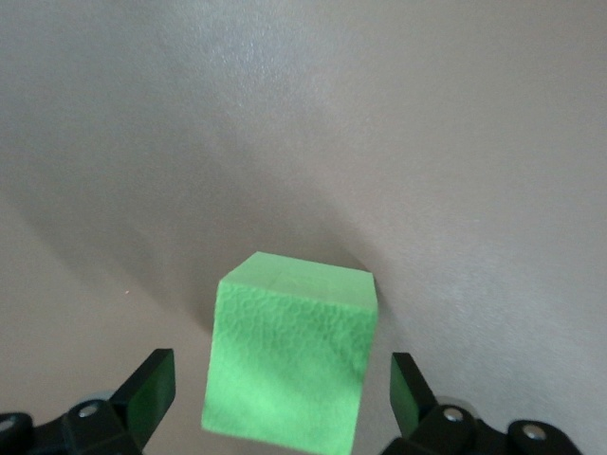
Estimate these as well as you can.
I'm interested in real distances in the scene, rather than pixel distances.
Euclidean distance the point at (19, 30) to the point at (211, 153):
118 mm.
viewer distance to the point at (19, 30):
189 mm.
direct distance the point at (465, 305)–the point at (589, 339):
64 mm.
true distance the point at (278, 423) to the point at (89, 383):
134 mm.
